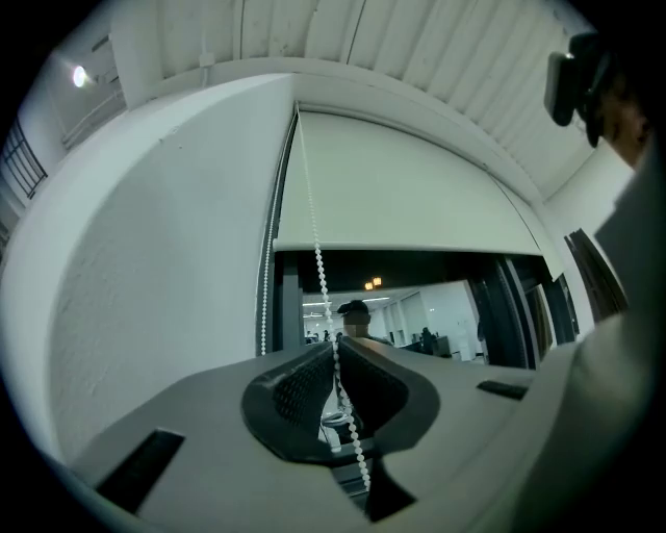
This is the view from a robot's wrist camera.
Am I right that the point at (411, 131) is closer to the camera than the point at (286, 362), or not? Write 1 for yes and 0 for no.
Answer: 0
Estimate the camera's range to the point at (297, 156). In centimetres, please. A rough figure will do. Just the number.
Answer: 38
Give the 3D distance separating the point at (286, 362) and the point at (400, 358). In centimetres, please. A rough figure will do. Just the number.
Answer: 6
The point at (291, 148) and the point at (297, 156): distance, in centimetres? A rough figure will do. Just the number.
Answer: 6
Depth of the point at (309, 389) from the viewer, in centimetres? A rough figure will do. Just the number.
Answer: 7
The point at (333, 355) is how far from the camera, in centimetres? A rough figure will do. Just the number.
Answer: 10
